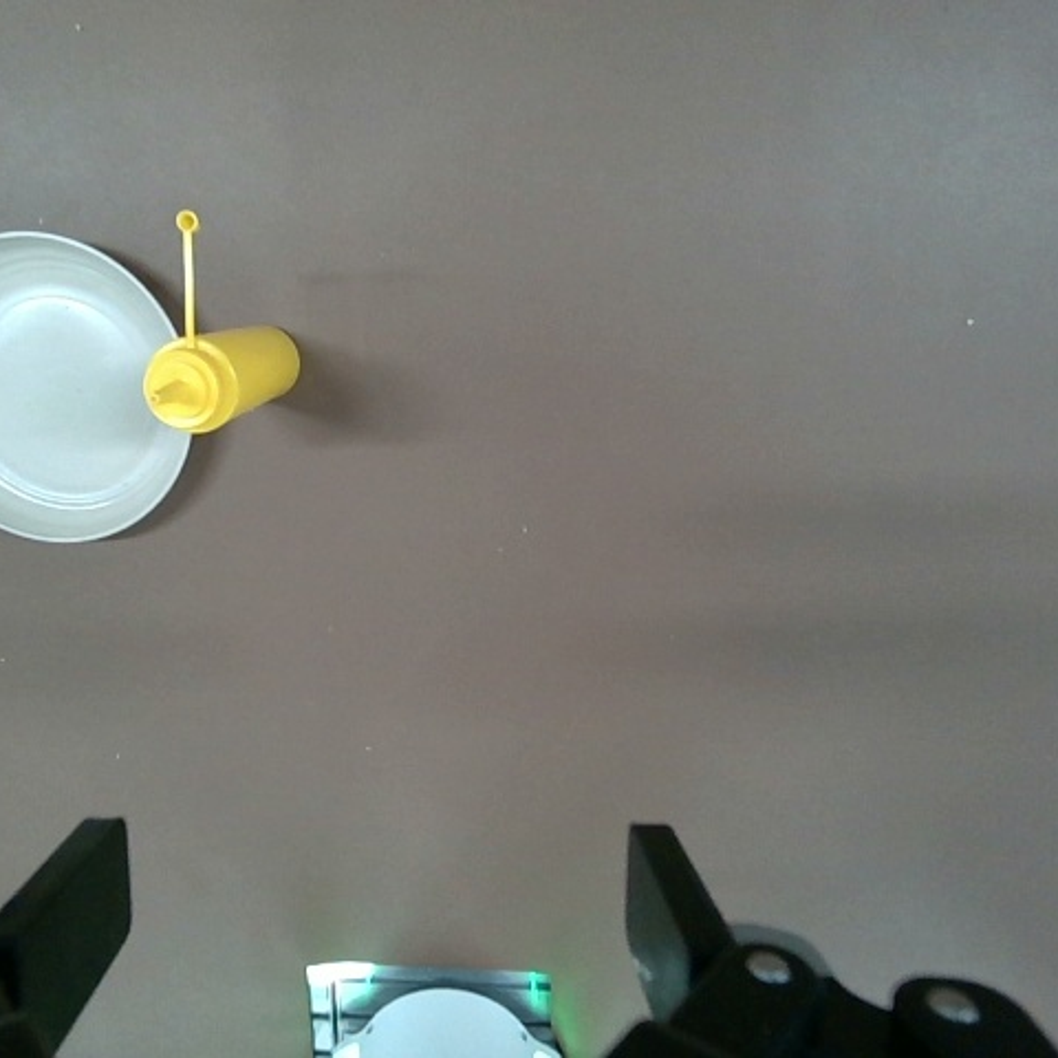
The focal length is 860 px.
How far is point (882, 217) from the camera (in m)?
0.51
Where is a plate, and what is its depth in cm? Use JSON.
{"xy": [31, 336], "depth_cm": 55.4}
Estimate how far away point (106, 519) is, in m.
0.57
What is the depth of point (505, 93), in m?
0.50
